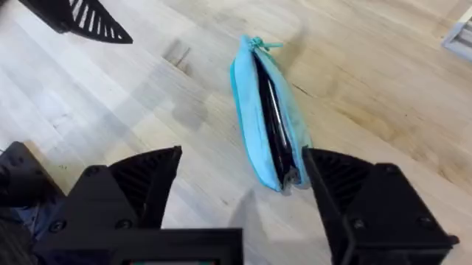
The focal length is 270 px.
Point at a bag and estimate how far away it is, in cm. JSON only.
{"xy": [276, 135], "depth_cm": 36.2}
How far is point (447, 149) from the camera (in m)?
0.364
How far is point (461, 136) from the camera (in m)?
0.366
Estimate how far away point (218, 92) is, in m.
0.458
